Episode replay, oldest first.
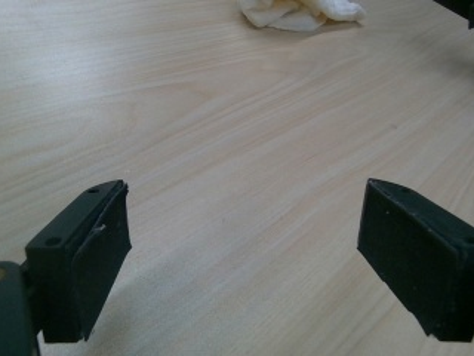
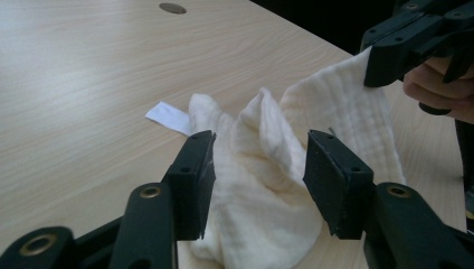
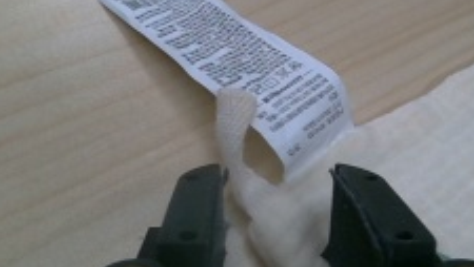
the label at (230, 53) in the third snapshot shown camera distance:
0.145 meters
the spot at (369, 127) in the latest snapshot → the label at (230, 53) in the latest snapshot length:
0.049 meters
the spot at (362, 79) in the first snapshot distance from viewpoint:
0.299 meters
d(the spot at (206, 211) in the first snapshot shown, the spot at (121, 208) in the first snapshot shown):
0.078 meters
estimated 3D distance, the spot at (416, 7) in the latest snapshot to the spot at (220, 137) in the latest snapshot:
0.102 meters
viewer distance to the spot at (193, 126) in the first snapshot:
0.199 meters
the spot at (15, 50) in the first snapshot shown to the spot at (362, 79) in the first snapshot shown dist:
0.275 meters
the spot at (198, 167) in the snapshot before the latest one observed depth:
0.075 meters
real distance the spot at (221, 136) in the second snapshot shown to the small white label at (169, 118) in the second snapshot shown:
0.060 meters
